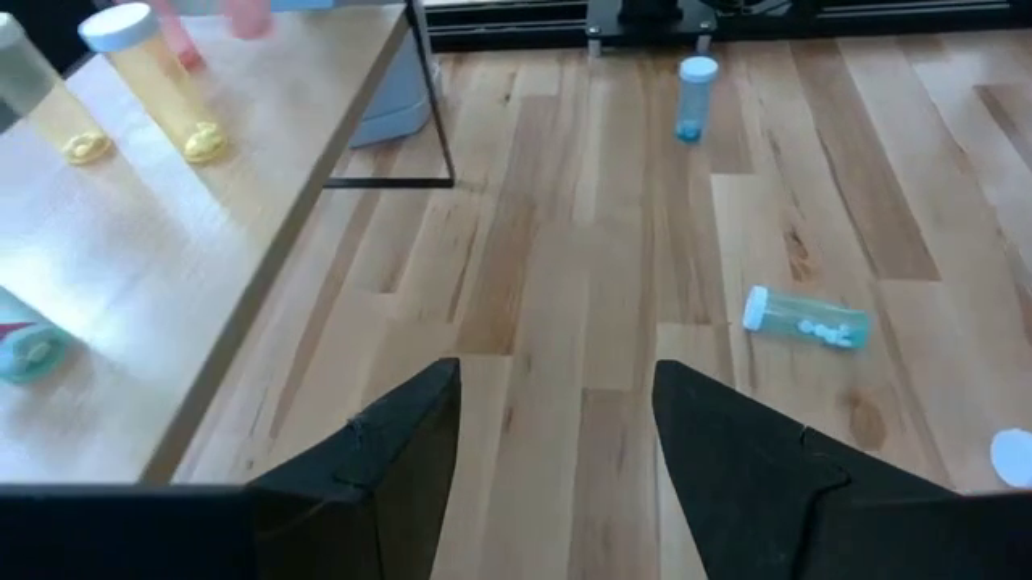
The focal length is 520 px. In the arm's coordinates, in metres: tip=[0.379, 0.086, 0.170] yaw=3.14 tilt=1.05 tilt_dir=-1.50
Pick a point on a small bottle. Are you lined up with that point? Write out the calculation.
Small bottle: at (120, 34)
Going straight down, the gripper lands at: (592, 577)
Error right in the image: about -0.161 m
Error up in the image: about 0.149 m
Image right, in the arm's axes = (cos(yaw), sin(yaw)) = (cos(3.14), sin(3.14)) = (-1.000, 0.002)
Image up, in the arm's axes = (-sin(yaw), cos(yaw)) = (-0.002, -1.000)
Move = error right * image right + error up * image up = -0.161 * (-1.000, 0.002) + 0.149 * (-0.002, -1.000) = (0.161, -0.149) m
Target = tip + move = (0.379, 0.086) + (0.161, -0.149) = (0.540, -0.063) m
Distance to move = sqrt(0.161^2 + (-0.149)^2) = 0.219 m
Lined up (within 0.02 m)? 0.219 >= 0.02, so no
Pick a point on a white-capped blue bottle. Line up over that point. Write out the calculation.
White-capped blue bottle: at (697, 73)
Going straight down, the gripper lands at: (592, 577)
Error right in the image: about 0.109 m
Error up in the image: about 0.323 m
Image right, in the arm's axes = (cos(yaw), sin(yaw)) = (cos(3.14), sin(3.14)) = (-1.000, 0.002)
Image up, in the arm's axes = (-sin(yaw), cos(yaw)) = (-0.002, -1.000)
Move = error right * image right + error up * image up = 0.109 * (-1.000, 0.002) + 0.323 * (-0.002, -1.000) = (-0.110, -0.323) m
Target = tip + move = (0.379, 0.086) + (-0.110, -0.323) = (0.269, -0.237) m
Distance to move = sqrt((-0.110)^2 + (-0.323)^2) = 0.341 m
Lined up already (within 0.02 m)? 0.341 >= 0.02, so no
